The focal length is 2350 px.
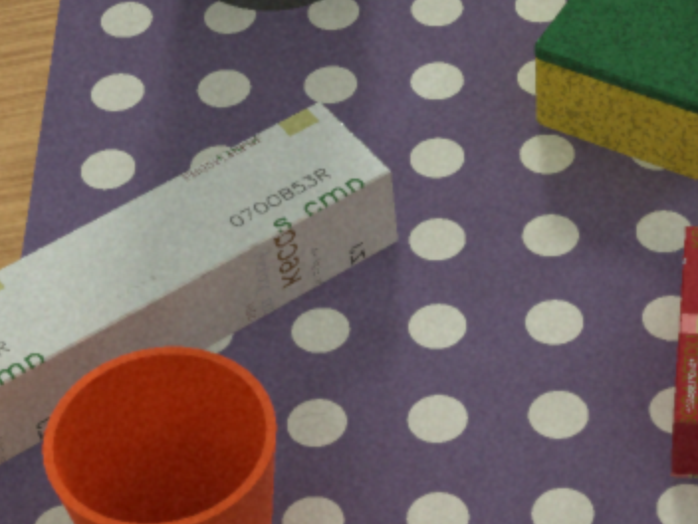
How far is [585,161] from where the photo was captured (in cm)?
88.2

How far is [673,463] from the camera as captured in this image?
0.775 meters

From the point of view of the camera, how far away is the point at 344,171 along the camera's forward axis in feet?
2.740

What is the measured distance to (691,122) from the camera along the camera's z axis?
0.848m

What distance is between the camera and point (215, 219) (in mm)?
825

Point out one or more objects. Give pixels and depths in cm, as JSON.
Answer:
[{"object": "cup", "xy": [171, 467], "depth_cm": 76.4}]

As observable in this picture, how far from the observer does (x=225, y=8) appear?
954 millimetres

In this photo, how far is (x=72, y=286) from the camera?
0.809 meters
